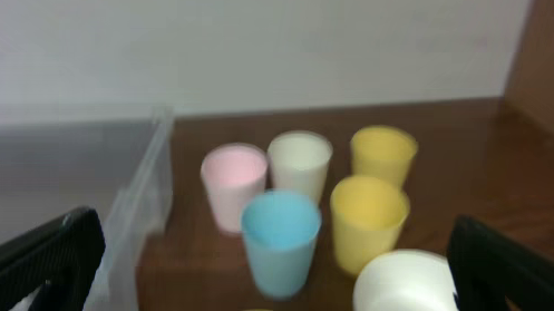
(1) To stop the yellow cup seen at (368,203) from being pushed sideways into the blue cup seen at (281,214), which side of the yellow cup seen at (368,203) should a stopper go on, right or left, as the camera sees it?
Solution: left
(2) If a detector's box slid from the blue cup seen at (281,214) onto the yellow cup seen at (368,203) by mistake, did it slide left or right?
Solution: right
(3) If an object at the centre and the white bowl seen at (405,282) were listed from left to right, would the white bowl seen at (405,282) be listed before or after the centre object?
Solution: after
